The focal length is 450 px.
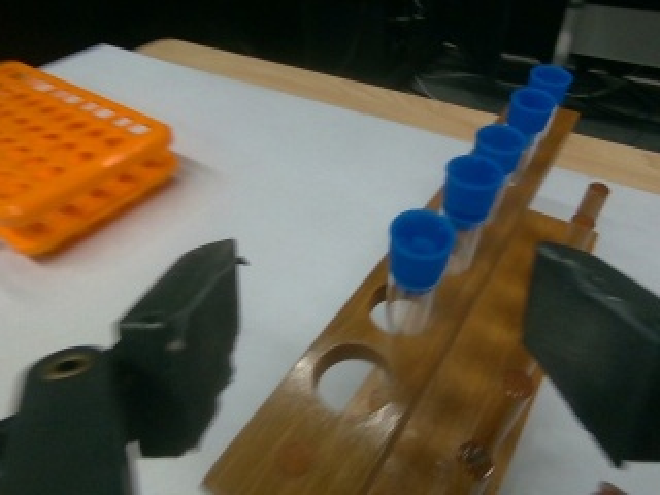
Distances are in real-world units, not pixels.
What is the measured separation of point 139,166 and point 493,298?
253 mm

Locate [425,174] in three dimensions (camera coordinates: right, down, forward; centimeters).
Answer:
(7.4, -5.6, 34.3)

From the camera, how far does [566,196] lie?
314mm

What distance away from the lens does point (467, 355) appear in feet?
0.690

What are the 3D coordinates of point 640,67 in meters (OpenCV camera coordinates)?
(1.213, -0.705, 1.714)

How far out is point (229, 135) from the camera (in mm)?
403

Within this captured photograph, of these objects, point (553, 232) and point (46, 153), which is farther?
point (46, 153)

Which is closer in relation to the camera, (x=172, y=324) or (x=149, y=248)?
(x=172, y=324)

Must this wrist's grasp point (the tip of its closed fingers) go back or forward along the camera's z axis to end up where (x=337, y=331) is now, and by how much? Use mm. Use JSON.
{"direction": "forward", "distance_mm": 27}

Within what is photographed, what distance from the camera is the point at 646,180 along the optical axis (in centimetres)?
35.6

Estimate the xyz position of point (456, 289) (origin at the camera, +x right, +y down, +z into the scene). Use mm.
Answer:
(42, 14, 148)

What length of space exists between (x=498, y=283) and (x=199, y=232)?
19.5 centimetres

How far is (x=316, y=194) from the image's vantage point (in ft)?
1.090

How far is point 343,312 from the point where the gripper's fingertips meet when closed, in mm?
36

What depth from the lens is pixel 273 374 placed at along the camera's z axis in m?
0.226

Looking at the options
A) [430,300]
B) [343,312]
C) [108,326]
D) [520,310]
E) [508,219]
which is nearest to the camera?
[430,300]

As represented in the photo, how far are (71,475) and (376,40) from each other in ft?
5.473

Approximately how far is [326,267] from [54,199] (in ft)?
0.558

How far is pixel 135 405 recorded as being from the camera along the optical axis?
7.1cm

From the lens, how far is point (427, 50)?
6.341ft

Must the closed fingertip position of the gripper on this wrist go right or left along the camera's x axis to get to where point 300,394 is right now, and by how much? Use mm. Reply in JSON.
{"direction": "left", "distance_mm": 19}

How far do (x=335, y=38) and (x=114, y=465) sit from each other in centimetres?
162.6

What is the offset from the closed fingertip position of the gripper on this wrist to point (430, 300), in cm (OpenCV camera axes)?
(1.7, 0.8, 1.1)

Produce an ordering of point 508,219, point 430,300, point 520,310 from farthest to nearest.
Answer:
1. point 520,310
2. point 508,219
3. point 430,300

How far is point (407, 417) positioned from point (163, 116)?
401 mm

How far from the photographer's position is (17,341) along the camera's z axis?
24.9 cm

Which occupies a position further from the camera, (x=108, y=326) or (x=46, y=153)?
(x=46, y=153)
